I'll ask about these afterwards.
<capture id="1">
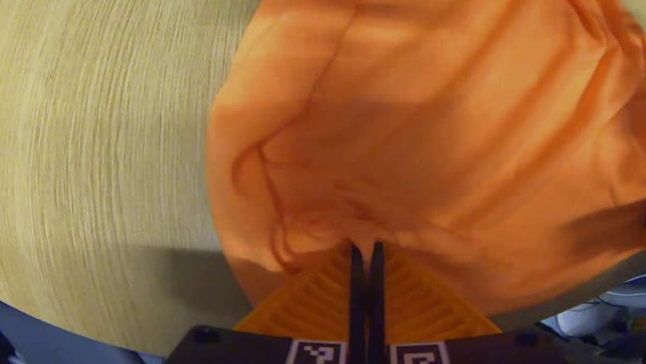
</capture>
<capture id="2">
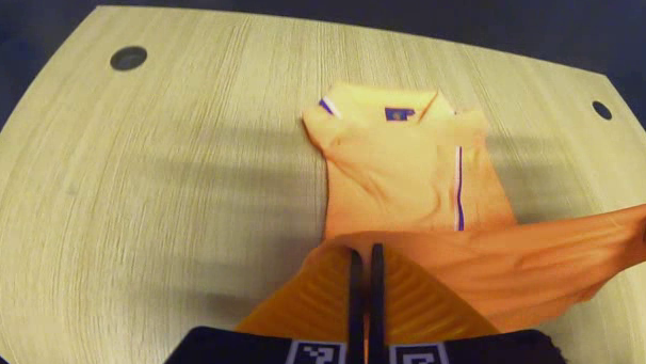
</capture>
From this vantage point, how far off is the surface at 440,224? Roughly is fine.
13 inches

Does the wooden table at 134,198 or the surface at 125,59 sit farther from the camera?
The surface at 125,59

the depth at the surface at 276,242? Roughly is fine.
12 inches

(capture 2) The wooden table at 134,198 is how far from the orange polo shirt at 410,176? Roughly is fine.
11 inches

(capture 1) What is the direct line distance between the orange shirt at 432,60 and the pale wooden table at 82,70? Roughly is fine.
8 inches

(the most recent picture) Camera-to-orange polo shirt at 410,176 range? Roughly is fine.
14 inches

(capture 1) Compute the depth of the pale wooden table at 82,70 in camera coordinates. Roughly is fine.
6 inches

